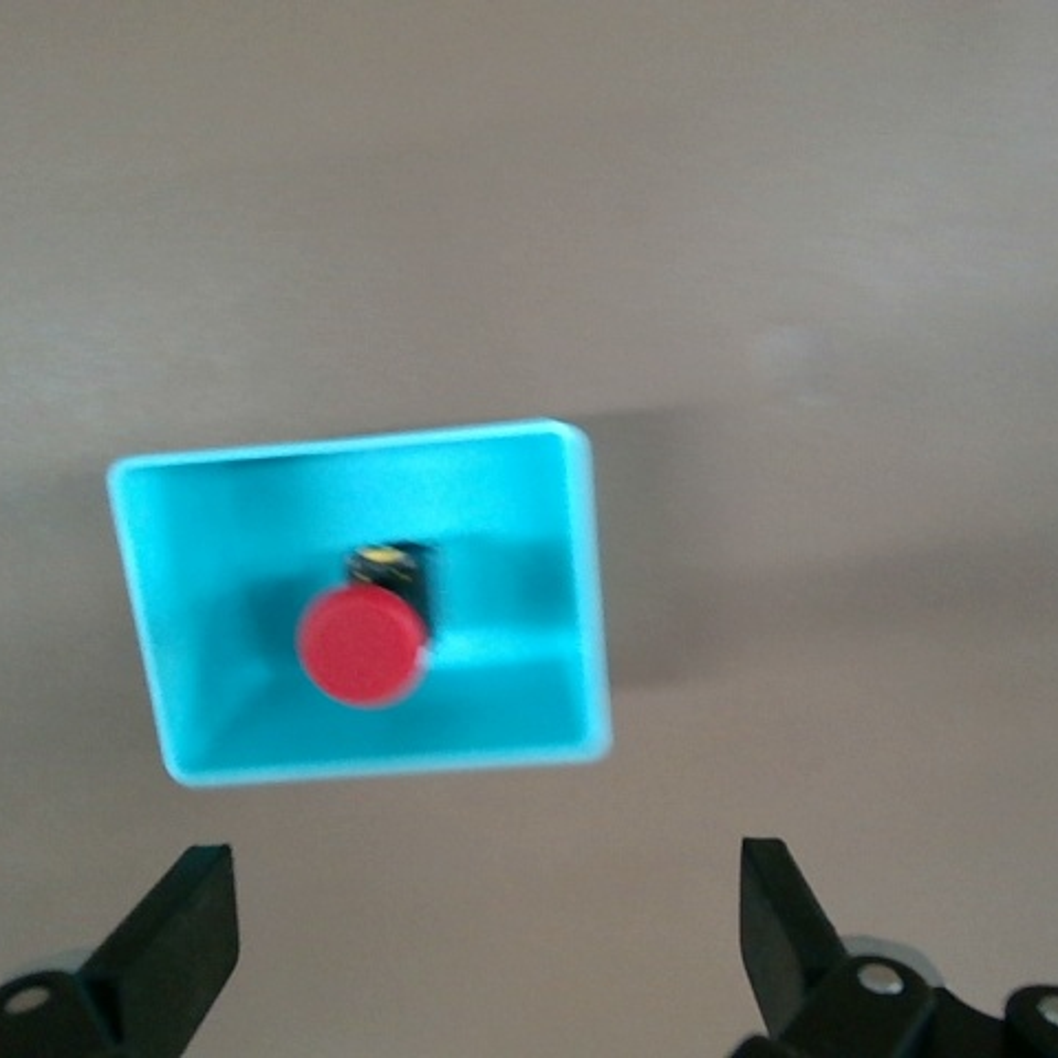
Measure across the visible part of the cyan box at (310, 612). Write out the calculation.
Real size ≈ 14.5 cm
Edges: (136, 628), (597, 587)
Apparent size = √((597 - 136)² + (628 - 587)²) = 463 px
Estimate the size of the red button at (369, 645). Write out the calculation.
Real size ≈ 3.7 cm
Edges: (298, 645), (424, 645)
Apparent size = 424 - 298 = 126 px
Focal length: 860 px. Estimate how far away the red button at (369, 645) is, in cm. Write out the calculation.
Distance = focal length · real size / apparent size = 860 · 3.7 / 126 = 25.3 cm
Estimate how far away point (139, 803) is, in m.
0.357
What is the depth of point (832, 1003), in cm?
10.0
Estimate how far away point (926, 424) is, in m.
0.318
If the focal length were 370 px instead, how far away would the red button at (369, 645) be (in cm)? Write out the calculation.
Distance = focal length · real size / apparent size = 370 · 3.7 / 126 = 10.9 cm
